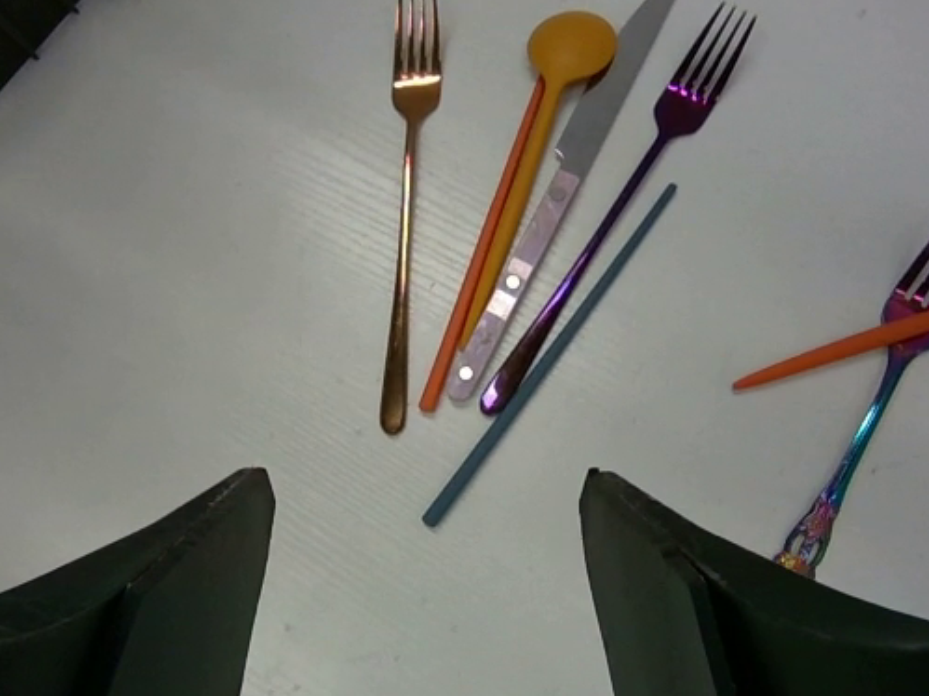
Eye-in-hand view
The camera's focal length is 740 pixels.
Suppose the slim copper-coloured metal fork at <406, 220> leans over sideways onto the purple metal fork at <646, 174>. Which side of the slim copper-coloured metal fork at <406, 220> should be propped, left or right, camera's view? right
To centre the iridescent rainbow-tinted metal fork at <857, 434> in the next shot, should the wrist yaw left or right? right
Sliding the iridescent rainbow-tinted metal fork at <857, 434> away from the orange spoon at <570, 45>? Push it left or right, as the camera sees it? right
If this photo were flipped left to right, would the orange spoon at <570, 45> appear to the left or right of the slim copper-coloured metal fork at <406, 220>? left
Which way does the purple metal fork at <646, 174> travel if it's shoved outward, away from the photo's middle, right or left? right
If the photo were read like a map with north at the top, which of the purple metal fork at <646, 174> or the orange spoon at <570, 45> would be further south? the purple metal fork
